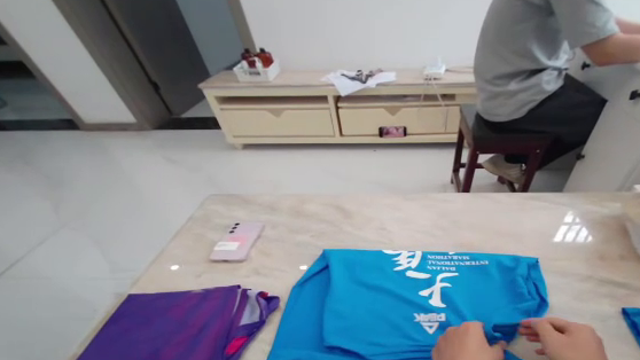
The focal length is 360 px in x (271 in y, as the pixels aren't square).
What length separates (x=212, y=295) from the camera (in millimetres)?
620

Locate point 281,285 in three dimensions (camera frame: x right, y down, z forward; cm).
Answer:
(-7.1, 24.7, 62.4)

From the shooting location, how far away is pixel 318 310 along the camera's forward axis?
0.541m

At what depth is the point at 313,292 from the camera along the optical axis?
0.583m

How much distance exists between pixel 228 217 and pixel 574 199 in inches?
33.20

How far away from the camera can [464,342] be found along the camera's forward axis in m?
0.359

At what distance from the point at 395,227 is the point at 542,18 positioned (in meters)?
0.848

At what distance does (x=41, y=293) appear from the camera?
4.736ft

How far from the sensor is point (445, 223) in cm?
73.5

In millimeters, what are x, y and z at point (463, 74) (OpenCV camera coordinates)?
(744, -700, 1951)

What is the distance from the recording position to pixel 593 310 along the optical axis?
456mm

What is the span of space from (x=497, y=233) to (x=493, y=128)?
0.808m

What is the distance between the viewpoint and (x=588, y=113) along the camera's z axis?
44.41 inches

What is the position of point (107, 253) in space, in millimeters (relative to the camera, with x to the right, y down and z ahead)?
(-877, 427, 1669)

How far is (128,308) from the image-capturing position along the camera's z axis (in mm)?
618
